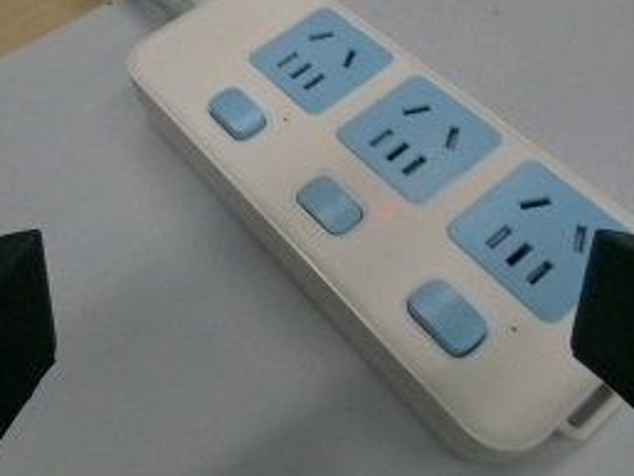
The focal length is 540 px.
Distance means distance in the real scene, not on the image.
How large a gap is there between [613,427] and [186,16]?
0.18m

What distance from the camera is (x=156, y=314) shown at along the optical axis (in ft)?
0.54

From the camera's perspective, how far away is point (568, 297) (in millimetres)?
130

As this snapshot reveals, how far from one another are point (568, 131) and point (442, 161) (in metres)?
0.07

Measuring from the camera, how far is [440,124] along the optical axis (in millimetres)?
154

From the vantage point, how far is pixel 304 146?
154 millimetres

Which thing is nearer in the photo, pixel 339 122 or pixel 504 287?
pixel 504 287

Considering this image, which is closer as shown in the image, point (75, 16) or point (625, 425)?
point (625, 425)

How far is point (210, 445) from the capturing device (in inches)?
5.72

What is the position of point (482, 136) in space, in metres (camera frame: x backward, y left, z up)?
(-0.152, -0.045, 0.028)

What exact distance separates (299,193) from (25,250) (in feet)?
0.26

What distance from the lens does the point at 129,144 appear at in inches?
7.63

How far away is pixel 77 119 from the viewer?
20.0 cm

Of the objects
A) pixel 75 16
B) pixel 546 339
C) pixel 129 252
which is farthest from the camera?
pixel 75 16

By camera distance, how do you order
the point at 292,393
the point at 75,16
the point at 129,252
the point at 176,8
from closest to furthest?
the point at 292,393 < the point at 129,252 < the point at 176,8 < the point at 75,16

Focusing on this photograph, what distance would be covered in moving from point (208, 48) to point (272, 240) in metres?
0.07

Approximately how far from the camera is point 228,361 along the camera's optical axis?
0.511 ft

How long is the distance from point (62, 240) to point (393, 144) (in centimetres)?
11.4

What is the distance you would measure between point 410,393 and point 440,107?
0.264 ft

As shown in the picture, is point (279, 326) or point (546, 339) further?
point (279, 326)

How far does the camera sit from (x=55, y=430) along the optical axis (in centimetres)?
14.8

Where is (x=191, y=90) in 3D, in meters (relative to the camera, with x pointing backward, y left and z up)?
(-0.166, 0.040, 0.047)

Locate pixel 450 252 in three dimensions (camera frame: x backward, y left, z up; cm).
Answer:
(-13.7, -3.3, -0.4)
